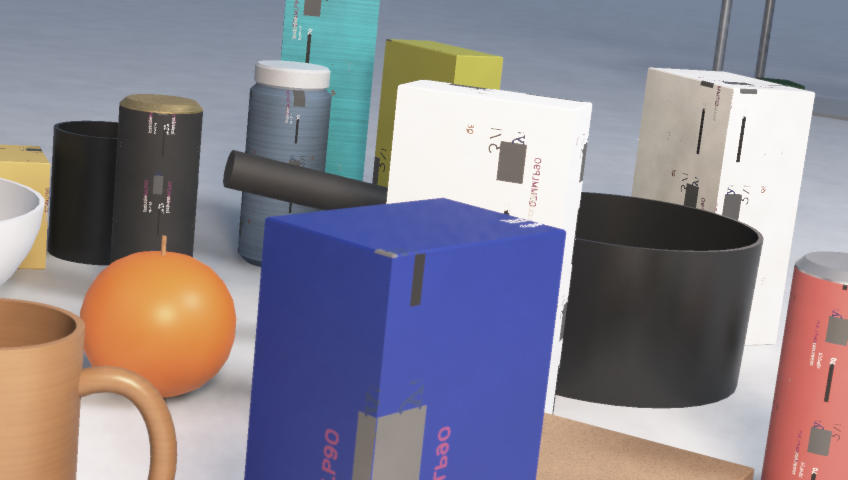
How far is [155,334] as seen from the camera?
2.549 ft

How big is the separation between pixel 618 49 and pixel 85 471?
2.892 meters

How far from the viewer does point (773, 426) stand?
0.699 m

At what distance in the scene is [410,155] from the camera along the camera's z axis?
30.49 inches

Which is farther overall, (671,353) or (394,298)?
(671,353)

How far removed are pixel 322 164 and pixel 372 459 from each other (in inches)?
24.88

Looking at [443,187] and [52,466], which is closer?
[52,466]

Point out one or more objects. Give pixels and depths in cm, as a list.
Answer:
- can [156, 174]: 95.8 cm

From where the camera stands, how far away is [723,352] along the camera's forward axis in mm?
902

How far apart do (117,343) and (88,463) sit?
0.083m

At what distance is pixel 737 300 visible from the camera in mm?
899

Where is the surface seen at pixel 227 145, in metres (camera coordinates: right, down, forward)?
(-0.212, -0.102, 1.638)

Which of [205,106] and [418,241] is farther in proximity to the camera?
[205,106]

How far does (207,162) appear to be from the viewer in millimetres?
1525

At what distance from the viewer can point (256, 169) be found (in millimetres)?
859

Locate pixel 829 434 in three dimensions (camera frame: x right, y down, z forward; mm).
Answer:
(181, 87, 676)

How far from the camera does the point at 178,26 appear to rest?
2934mm

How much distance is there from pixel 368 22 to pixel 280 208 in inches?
6.40
